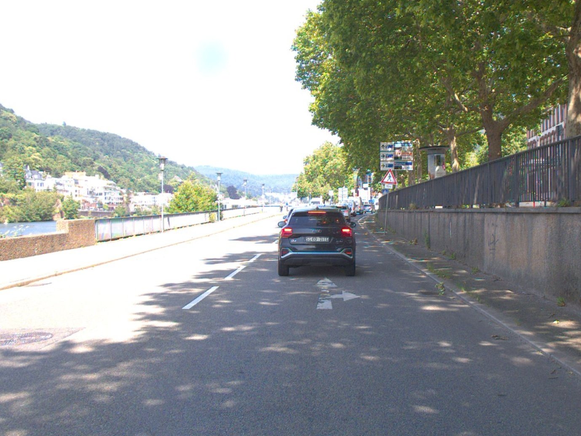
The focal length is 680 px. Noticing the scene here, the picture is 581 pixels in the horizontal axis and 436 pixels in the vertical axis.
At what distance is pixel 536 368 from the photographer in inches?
250

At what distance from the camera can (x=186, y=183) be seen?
5659 cm

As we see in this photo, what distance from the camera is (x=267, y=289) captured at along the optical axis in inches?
502

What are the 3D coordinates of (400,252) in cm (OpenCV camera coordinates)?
(352, 105, 2163)

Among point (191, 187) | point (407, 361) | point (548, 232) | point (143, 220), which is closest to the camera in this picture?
point (407, 361)

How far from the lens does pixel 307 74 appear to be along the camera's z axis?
137 ft

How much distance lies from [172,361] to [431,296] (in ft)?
19.6

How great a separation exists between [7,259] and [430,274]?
13.0 metres

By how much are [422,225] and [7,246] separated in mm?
13944

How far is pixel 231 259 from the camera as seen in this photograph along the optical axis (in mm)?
20151

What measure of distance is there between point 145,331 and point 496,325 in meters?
4.44

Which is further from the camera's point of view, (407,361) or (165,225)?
(165,225)

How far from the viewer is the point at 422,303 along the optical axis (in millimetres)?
10939

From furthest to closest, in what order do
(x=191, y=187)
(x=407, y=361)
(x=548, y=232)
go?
(x=191, y=187)
(x=548, y=232)
(x=407, y=361)

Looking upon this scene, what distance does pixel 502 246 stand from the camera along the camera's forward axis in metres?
13.6

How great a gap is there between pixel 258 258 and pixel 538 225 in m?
10.1

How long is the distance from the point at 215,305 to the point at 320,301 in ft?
5.48

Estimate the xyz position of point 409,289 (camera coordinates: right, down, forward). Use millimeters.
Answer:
(2244, 1281, 12702)

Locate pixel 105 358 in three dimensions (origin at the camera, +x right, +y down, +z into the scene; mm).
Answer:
(-1876, 1359, 7105)

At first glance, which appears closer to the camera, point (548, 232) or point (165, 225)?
point (548, 232)

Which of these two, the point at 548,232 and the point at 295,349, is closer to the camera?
the point at 295,349

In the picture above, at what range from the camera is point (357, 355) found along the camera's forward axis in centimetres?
689

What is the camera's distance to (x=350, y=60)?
27.2 metres
